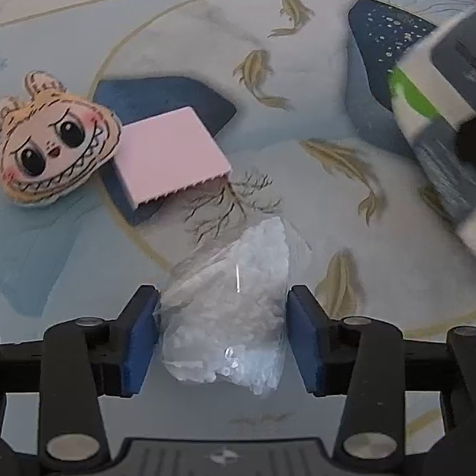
I'm wondering whether the cartoon-face toy is less wide than 0.02 meters.
Options: No | Yes
Answer: No
What depth would a depth sensor at the camera report for the cartoon-face toy?
Options: 0.071 meters | 0.116 meters | 0.308 meters | 0.189 meters
Answer: 0.189 meters
